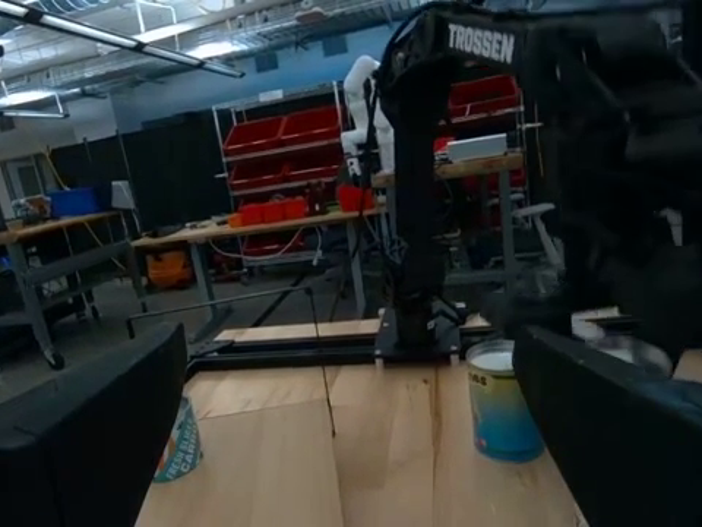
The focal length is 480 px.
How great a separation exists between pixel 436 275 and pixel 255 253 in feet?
9.80

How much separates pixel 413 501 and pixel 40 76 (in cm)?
583.4

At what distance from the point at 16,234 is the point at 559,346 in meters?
3.76

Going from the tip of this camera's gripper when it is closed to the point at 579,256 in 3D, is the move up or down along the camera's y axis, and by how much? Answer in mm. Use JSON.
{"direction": "up", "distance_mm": 25}

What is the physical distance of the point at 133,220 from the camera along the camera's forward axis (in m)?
3.58

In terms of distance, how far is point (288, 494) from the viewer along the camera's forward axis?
393 mm

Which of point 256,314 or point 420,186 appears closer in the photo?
point 420,186

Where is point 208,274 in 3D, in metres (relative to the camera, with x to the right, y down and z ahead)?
(-1.076, 0.082, 3.497)

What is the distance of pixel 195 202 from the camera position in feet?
13.18

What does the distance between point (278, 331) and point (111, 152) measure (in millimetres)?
4283

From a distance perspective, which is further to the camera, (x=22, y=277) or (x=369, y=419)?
(x=22, y=277)

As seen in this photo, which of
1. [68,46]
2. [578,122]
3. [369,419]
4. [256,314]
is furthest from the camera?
[68,46]

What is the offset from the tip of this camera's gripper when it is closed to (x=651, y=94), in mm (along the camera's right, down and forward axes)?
(185, -126, 197)

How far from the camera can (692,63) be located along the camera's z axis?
1.847 ft

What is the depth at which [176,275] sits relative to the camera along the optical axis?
12.665 ft

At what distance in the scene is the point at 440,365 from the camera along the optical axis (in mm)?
682

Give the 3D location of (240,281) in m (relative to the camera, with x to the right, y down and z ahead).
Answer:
(-0.891, 0.146, 3.752)

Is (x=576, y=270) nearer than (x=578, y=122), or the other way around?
(x=578, y=122)

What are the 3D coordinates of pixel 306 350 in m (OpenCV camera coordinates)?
(-0.073, 0.139, 0.755)

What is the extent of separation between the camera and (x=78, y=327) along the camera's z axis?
369.0cm

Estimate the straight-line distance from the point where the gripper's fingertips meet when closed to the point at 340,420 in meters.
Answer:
0.49

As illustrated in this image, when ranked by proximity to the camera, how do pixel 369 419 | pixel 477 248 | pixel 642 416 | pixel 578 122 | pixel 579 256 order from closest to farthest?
pixel 642 416
pixel 578 122
pixel 579 256
pixel 369 419
pixel 477 248

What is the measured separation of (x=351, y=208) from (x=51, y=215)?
237.3 cm

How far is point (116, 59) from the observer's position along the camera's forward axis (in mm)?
4721

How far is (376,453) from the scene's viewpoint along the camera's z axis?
1.658 feet

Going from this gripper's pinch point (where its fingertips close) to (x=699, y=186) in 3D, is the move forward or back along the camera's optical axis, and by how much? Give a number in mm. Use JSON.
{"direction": "forward", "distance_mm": 167}

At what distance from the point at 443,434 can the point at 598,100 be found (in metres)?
0.36
